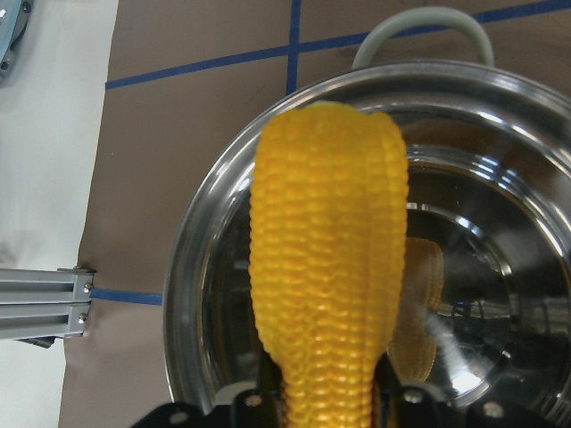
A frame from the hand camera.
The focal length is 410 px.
[INFO] more distant: point column 299, row 355 or point column 544, row 30: point column 544, row 30
[INFO] more distant: point column 76, row 390 or point column 261, row 357: point column 76, row 390
[INFO] more distant: point column 489, row 277 or point column 192, row 86: point column 192, row 86
[INFO] range to point column 92, row 391 (inches): 16.3
